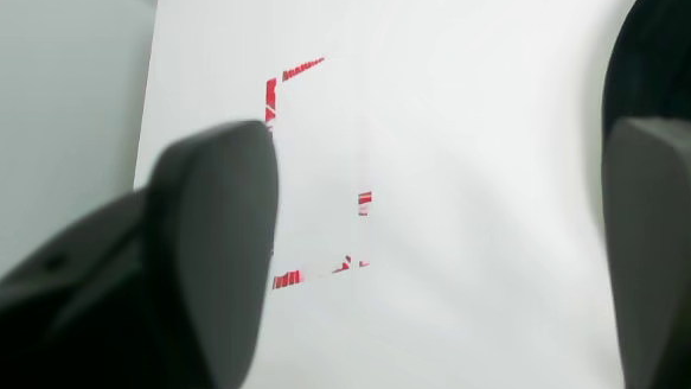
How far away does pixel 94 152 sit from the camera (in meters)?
0.744

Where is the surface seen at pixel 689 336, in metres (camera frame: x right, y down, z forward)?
(0.044, 0.018, 0.076)

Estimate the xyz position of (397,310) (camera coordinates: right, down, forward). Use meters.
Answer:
(0.028, 0.059, 0.330)

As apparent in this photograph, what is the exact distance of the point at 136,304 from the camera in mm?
83

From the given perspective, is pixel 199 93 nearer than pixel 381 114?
No

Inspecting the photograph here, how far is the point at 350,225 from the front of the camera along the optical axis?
0.374 metres

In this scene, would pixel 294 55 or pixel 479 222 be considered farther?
pixel 294 55

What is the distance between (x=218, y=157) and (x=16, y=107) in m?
0.677

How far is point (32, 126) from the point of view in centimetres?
70.7

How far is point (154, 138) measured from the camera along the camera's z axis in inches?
21.83

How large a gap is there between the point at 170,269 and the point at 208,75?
1.543ft

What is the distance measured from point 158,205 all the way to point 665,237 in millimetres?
66

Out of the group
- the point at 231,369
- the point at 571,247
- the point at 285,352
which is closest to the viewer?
the point at 231,369

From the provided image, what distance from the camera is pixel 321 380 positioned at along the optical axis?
0.349 m

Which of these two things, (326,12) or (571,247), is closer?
(571,247)

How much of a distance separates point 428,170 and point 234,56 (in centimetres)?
23.2

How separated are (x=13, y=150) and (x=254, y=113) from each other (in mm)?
328

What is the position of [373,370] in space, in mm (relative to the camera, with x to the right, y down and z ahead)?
(15, 89, 328)

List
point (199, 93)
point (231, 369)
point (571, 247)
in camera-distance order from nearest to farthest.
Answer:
point (231, 369) < point (571, 247) < point (199, 93)

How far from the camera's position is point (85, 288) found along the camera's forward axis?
0.260ft

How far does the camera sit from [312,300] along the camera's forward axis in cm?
37.4

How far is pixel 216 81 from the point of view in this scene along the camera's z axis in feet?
1.716
